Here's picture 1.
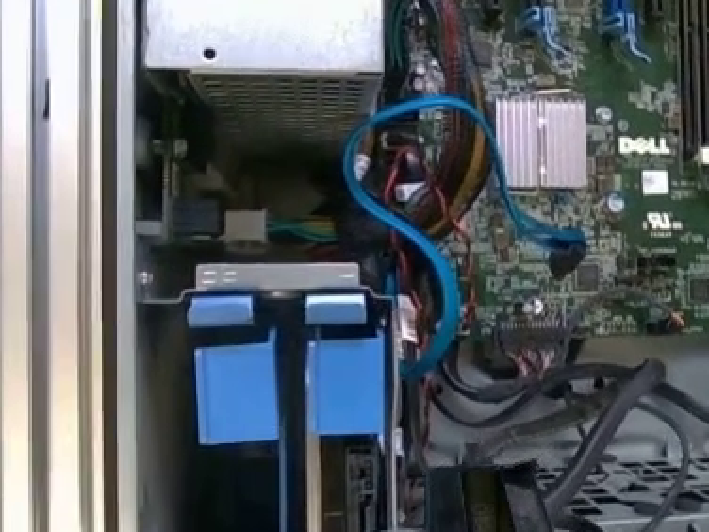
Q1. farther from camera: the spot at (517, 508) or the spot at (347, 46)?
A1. The spot at (347, 46), by depth.

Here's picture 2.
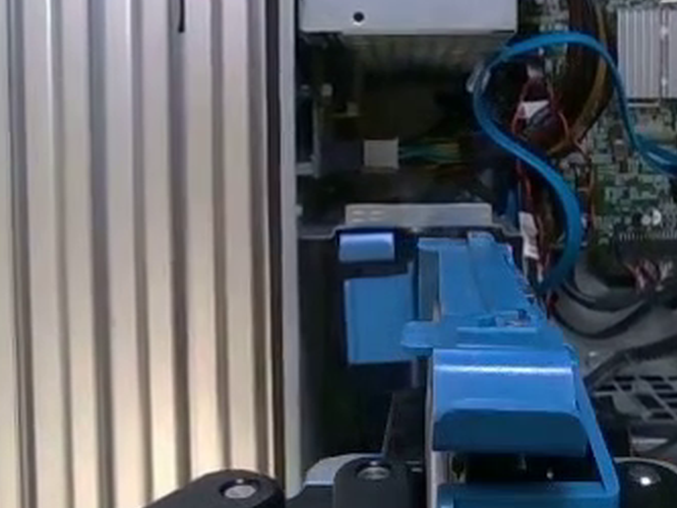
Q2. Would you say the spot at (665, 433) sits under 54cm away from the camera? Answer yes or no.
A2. Yes.

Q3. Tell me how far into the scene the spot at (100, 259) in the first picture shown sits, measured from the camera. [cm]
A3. The spot at (100, 259) in the first picture shown sits about 35.3cm away.

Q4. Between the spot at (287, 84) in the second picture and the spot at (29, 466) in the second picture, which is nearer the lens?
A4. The spot at (287, 84) in the second picture is the nearer one.

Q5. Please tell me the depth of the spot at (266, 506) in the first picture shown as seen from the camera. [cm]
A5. 31.5cm from the camera.

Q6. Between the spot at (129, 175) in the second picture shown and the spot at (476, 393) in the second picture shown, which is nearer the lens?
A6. The spot at (476, 393) in the second picture shown sits closer.

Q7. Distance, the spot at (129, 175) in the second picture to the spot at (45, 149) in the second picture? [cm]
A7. Just about 4.1cm.

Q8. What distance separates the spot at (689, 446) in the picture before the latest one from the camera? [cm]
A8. Its depth is about 35.1cm.

